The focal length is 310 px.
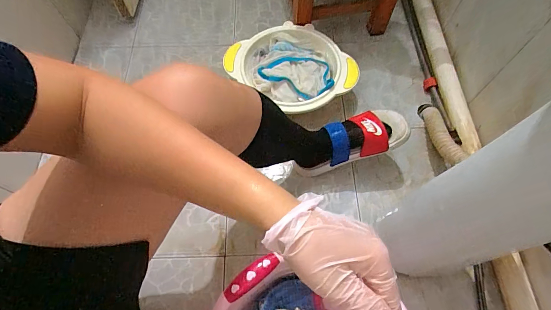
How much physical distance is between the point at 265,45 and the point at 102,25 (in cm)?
57.5

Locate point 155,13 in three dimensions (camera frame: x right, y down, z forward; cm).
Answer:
(-37.5, -44.1, 96.0)

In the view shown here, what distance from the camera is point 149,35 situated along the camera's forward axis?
1015mm

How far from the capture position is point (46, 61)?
0.25 m

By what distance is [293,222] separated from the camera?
0.732 feet

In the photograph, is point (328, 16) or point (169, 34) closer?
point (328, 16)

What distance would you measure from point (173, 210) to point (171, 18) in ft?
2.61

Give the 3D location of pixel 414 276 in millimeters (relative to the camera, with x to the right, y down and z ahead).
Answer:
(280, 243, 617)

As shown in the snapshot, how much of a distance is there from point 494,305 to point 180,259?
0.64 meters

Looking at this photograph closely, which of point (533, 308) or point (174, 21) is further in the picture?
point (174, 21)

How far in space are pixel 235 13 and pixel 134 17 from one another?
1.072 ft

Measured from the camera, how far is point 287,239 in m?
0.22

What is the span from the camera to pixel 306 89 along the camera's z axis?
0.76 meters

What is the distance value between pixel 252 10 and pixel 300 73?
0.36 meters

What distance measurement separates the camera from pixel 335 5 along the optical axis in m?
0.85

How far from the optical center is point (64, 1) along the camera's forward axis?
2.791 feet

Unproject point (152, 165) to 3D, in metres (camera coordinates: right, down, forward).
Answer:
(-0.103, 0.008, 0.255)

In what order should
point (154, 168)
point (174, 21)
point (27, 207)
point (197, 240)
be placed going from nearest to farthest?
point (154, 168), point (27, 207), point (197, 240), point (174, 21)

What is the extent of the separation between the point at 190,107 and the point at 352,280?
25.7 cm

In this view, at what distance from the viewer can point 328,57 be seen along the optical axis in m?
0.81

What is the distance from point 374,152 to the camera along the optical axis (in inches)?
26.18

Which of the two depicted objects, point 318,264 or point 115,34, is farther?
point 115,34

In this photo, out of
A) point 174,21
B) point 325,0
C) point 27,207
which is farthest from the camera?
point 174,21
